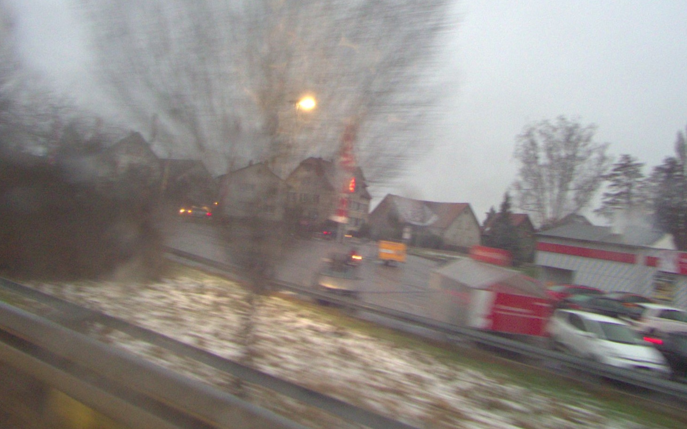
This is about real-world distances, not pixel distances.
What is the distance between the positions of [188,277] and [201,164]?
1569 centimetres

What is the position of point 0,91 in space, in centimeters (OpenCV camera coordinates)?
(-989, -341, 1343)

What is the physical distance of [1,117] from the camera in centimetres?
1293

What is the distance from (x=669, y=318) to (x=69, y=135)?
26333 mm

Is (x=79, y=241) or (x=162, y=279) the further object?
(x=162, y=279)

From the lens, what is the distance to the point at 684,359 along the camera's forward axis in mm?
12356

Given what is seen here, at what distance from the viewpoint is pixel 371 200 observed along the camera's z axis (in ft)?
21.5

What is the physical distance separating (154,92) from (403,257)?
33.4 m

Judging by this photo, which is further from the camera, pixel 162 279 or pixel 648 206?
pixel 648 206

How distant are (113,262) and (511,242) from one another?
163 ft

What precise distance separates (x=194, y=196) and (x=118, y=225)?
49.5ft

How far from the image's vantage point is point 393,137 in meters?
6.32

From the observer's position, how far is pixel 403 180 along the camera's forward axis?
23.0 ft

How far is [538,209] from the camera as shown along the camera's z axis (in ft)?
232

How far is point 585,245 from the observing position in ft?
120

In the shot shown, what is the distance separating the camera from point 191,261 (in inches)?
897

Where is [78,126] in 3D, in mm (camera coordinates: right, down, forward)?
(-12288, -3944, 21587)

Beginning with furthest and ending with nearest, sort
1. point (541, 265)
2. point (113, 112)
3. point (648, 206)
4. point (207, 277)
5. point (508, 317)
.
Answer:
point (648, 206) → point (541, 265) → point (207, 277) → point (508, 317) → point (113, 112)

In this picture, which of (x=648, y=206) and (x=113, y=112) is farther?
(x=648, y=206)

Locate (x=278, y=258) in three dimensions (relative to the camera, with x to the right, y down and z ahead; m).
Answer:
(-0.90, 0.59, 6.44)

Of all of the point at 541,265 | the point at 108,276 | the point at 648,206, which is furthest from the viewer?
the point at 648,206

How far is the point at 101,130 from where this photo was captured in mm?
22722

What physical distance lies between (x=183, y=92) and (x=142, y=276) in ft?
49.2
